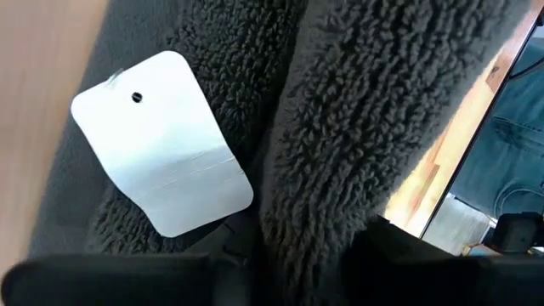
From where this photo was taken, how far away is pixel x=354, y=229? 7.2 centimeters
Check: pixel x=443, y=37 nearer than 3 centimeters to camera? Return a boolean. False
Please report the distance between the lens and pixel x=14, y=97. 7.2 centimeters
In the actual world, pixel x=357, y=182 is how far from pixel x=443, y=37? 4.0 centimeters
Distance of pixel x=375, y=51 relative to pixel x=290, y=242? 5.4 centimeters
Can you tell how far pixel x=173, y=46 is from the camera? 8.7 centimeters
